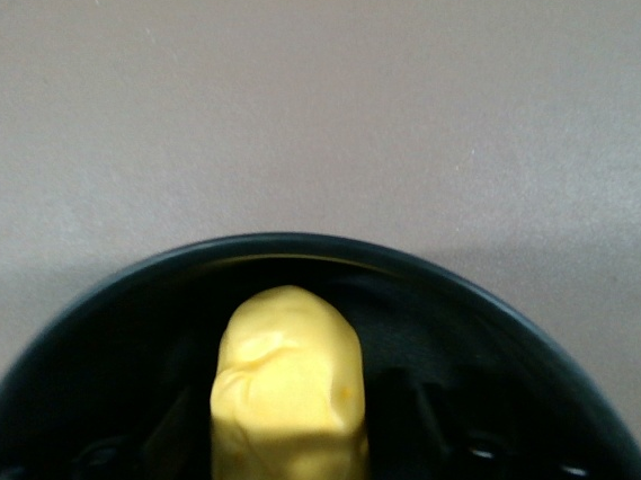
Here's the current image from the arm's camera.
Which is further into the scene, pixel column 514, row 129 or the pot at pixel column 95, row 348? pixel column 514, row 129
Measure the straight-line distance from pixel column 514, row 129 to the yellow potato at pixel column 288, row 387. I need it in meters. 0.130
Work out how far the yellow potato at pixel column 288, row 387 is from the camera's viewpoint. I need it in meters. 0.118
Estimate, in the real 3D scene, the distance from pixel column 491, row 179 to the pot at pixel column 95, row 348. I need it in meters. 0.150
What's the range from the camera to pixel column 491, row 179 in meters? 0.171
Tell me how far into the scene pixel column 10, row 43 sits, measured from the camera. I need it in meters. 0.196
